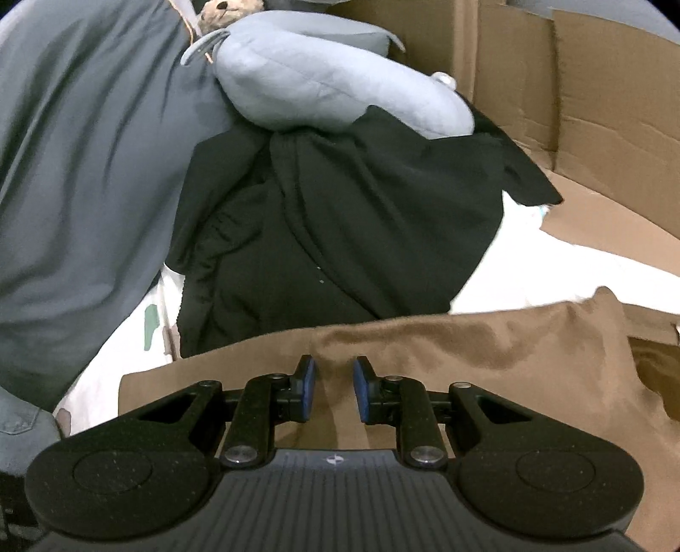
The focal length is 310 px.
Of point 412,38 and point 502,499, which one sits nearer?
point 502,499

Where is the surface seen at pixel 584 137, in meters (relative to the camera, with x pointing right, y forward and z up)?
(0.300, 0.260, 0.189)

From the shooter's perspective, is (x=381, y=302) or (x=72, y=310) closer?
(x=381, y=302)

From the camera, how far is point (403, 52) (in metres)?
0.35

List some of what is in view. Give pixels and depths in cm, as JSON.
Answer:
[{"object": "black cloth", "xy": [340, 229], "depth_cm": 18.6}]

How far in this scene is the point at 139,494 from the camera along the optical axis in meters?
0.04

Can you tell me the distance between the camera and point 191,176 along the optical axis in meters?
0.25

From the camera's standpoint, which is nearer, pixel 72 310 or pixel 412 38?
pixel 72 310

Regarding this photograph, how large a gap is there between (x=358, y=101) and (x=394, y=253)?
0.363 feet

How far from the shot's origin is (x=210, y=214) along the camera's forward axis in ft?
0.81

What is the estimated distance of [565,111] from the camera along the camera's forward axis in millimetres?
258

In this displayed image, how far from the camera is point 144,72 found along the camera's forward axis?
0.22 metres

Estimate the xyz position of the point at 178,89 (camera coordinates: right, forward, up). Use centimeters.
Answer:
(-15.7, 23.5, 20.1)

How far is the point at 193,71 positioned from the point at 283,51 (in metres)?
0.13

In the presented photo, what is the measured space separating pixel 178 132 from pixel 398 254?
0.24 metres

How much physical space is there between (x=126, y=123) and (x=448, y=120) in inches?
11.61

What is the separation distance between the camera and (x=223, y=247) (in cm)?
23.0

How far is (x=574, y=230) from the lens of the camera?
25.2cm
